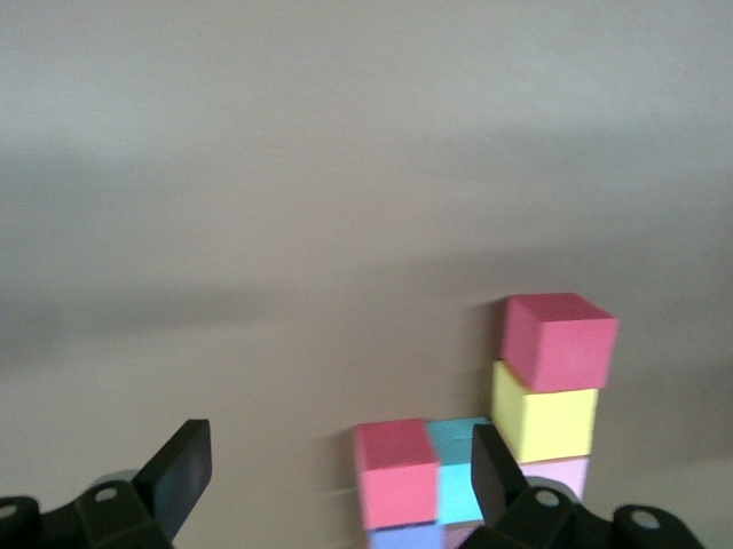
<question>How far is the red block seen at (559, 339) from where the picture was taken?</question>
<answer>~32.4 centimetres</answer>
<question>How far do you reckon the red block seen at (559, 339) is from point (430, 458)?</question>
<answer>~13.9 centimetres</answer>
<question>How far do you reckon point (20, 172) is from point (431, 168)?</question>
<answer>~28.9 centimetres</answer>
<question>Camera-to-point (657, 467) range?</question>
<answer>~45.6 centimetres</answer>
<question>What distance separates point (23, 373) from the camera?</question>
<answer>~34.8 centimetres</answer>
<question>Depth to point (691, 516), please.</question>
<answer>~48.5 centimetres</answer>
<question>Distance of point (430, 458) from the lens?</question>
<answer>~35.7 centimetres</answer>
